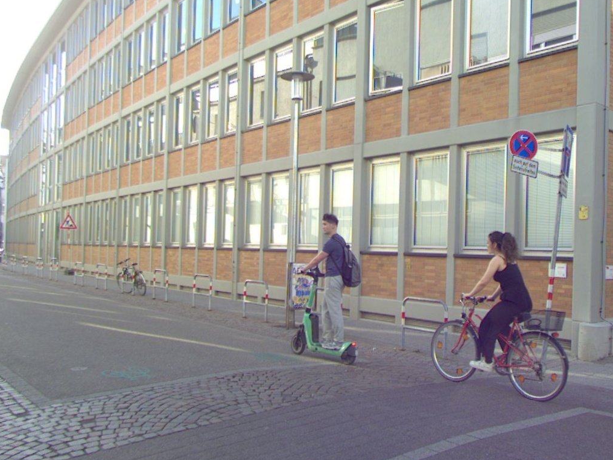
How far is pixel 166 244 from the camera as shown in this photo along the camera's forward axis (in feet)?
69.1

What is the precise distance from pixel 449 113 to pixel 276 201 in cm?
591

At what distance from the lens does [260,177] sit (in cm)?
1660

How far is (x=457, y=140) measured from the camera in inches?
434

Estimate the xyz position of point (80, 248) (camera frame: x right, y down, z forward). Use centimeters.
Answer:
(-1117, 88, 2984)

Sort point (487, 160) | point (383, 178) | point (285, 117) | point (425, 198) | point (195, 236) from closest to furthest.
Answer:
1. point (487, 160)
2. point (425, 198)
3. point (383, 178)
4. point (285, 117)
5. point (195, 236)

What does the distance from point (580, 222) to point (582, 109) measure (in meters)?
1.66

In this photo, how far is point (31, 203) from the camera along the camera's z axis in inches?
1667

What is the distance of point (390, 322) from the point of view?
1221cm

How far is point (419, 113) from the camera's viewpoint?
39.0 feet

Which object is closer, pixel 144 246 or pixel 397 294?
pixel 397 294

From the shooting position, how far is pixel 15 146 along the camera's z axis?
53.3 m

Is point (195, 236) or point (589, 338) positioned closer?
point (589, 338)

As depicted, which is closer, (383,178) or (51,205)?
(383,178)

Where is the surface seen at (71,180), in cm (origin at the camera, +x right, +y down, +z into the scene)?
(-1240, -249, 3190)

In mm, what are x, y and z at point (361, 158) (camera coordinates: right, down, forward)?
(1187, -1493, 13012)

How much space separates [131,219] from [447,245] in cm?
1617

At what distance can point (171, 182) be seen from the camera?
68.5 ft

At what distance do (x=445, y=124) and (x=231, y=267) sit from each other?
8.21m

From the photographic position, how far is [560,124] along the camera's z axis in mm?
9581

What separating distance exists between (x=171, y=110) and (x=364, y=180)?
1060cm

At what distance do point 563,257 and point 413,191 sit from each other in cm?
349

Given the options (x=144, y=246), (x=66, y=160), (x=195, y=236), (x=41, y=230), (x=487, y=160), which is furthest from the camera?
(x=41, y=230)
